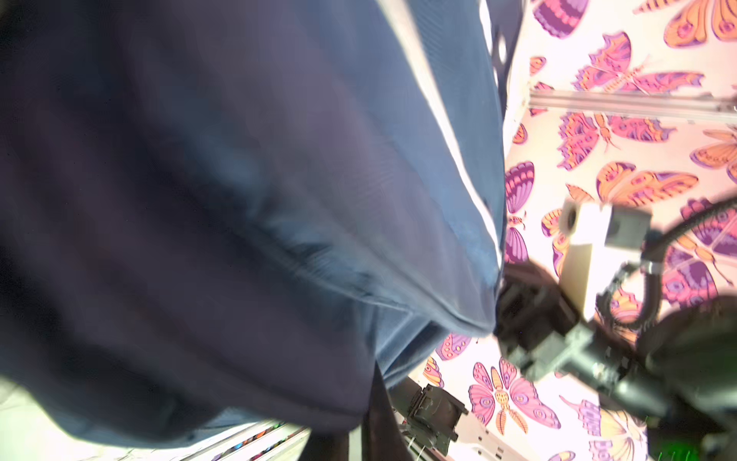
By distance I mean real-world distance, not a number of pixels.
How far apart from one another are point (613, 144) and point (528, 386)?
2.035 feet

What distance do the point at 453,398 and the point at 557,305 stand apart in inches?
14.01

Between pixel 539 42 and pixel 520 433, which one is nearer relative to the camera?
pixel 539 42

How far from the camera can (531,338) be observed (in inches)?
8.48

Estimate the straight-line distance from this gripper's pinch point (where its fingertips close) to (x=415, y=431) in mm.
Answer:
499

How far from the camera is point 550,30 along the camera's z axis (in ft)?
1.86

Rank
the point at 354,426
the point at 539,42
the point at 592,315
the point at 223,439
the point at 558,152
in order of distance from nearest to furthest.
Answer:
the point at 354,426 < the point at 592,315 < the point at 223,439 < the point at 539,42 < the point at 558,152

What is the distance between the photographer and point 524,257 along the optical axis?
722 millimetres

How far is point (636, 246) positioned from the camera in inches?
7.60

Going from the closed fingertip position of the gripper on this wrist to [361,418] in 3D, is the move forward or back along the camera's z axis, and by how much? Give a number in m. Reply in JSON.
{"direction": "back", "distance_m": 0.027}

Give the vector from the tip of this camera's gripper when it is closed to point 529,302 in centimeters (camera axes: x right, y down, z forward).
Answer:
(15.4, 1.2, 13.0)

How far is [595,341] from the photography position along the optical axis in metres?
0.21

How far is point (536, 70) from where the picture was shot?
0.69m

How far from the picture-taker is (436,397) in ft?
1.58

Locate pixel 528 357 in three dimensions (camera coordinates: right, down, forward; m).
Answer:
(0.144, 0.101, 0.212)

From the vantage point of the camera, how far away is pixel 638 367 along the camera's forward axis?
211 mm

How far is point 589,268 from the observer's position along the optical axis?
20.4 centimetres

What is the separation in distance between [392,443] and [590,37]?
32.04 inches

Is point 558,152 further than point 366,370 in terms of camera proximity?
Yes

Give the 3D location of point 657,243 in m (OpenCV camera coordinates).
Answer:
(0.230, 0.013, 0.195)

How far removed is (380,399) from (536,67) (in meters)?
0.88

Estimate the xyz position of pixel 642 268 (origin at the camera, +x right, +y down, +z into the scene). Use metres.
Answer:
(0.227, 0.032, 0.203)

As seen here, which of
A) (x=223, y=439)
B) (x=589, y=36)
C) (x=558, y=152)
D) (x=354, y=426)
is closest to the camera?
(x=354, y=426)

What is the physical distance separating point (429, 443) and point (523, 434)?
0.35 metres

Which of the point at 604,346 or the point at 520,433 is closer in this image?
the point at 604,346

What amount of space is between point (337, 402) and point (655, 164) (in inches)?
36.22

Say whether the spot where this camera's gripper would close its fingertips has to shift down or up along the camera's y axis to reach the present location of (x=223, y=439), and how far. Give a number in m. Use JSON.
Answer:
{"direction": "down", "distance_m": 0.139}
